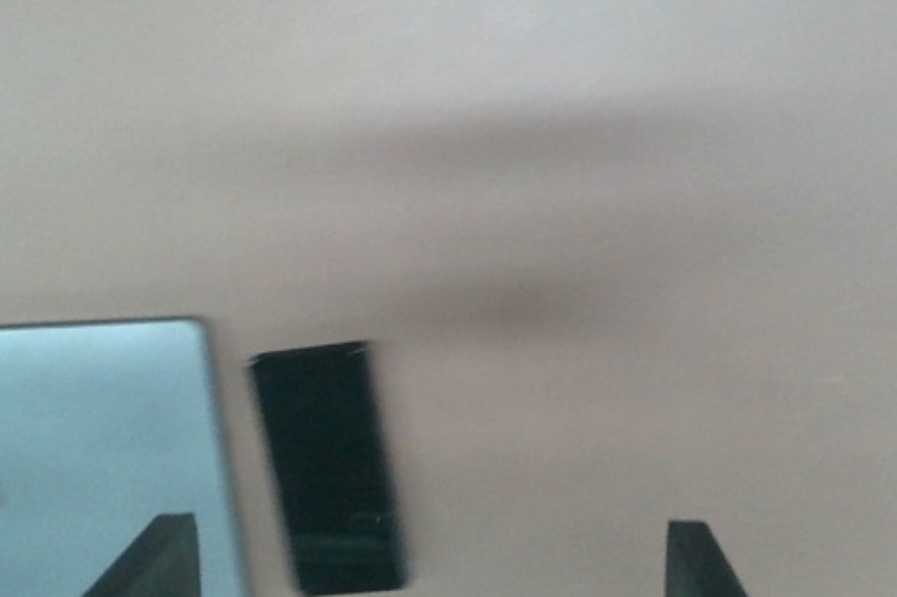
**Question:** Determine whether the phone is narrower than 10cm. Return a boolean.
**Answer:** true

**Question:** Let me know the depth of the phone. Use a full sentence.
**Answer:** Looking through the camera, the phone is about 47.1cm away.

